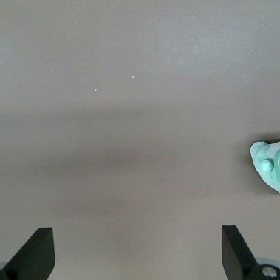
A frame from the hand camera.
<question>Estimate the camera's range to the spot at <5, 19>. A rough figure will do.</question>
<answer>587 millimeters.</answer>
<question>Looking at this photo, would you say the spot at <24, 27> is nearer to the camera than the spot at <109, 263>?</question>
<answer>Yes.</answer>
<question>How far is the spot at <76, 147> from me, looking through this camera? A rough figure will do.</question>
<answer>637 millimeters.</answer>
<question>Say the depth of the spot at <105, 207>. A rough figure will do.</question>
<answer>664 millimeters.</answer>
